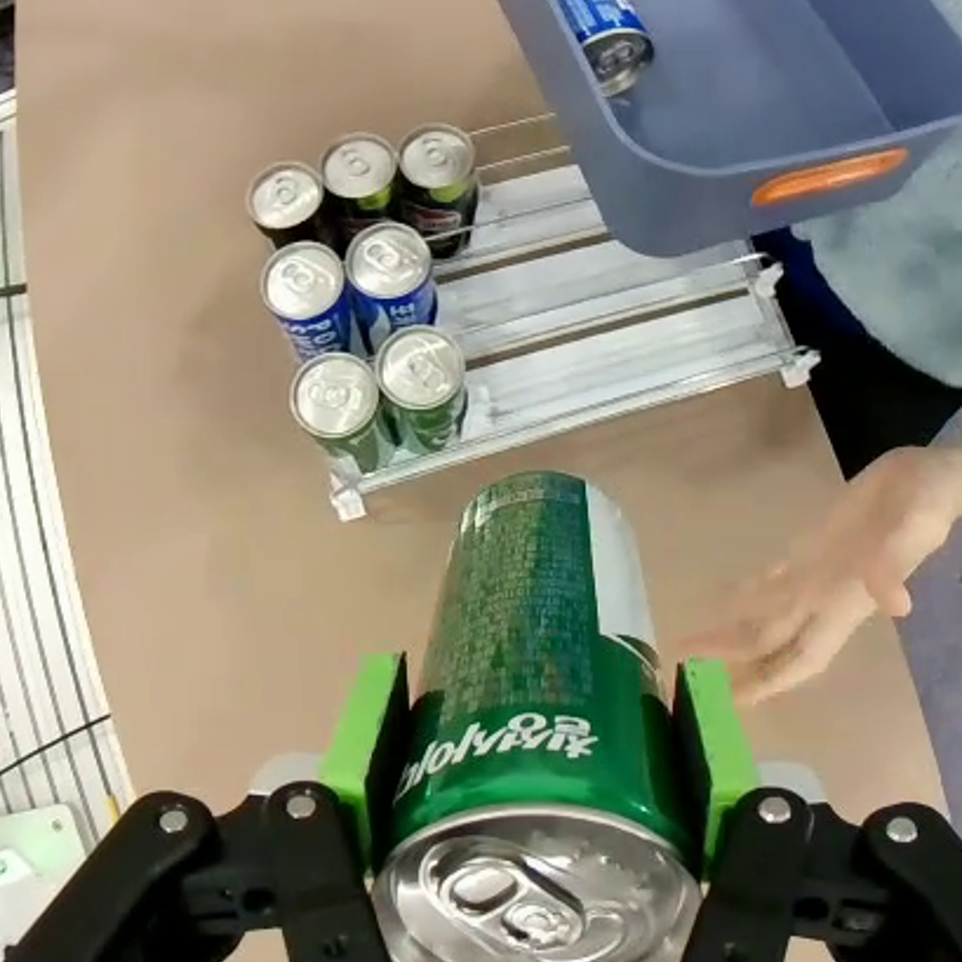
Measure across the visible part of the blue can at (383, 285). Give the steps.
Actual size ≈ 4.9 cm
Edge pixels: (354, 292), (432, 275)
Size in the image = √((432 − 354)² + (292 − 275)²) = 80 px
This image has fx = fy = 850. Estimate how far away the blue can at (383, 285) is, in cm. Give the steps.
Depth = focal length × actual size / size in the image = 850 × 4.9 / 80 = 52.1 cm
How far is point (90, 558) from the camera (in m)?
0.593
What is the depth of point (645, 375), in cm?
64.1
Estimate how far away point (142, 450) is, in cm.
61.2
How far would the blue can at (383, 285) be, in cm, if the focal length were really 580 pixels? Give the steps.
Depth = focal length × actual size / size in the image = 580 × 4.9 / 80 = 35.5 cm
